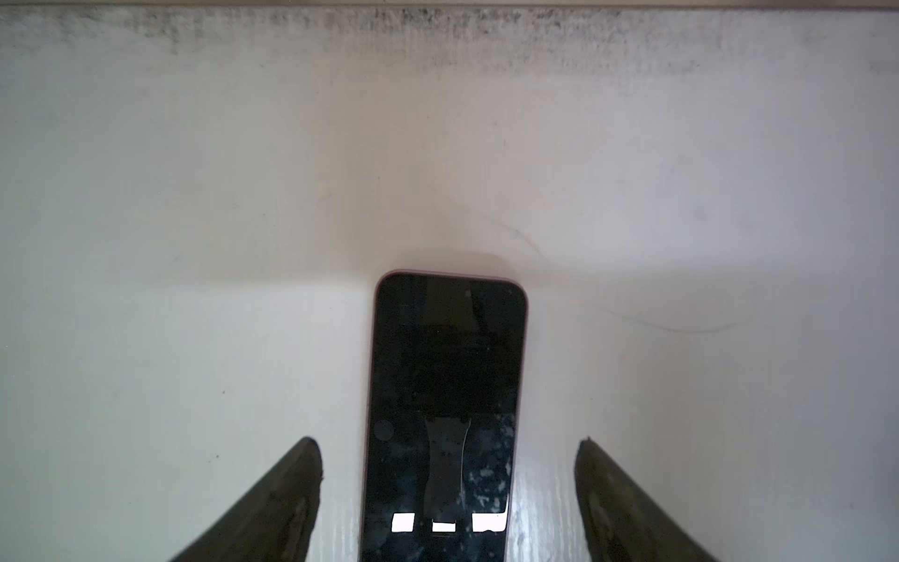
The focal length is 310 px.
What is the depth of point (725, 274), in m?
0.155
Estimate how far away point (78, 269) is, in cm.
15.0
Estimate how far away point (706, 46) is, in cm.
15.1
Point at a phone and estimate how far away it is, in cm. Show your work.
Position in the image: (447, 342)
Edge pixels: (368, 415), (516, 426)
Size in pixels = √((516 - 368)² + (426 - 415)²) = 148 px
True size ≈ 7.1 cm
Distance from the camera = focal length × true size / size in pixels = 310 × 7.1 / 148 = 14.9 cm
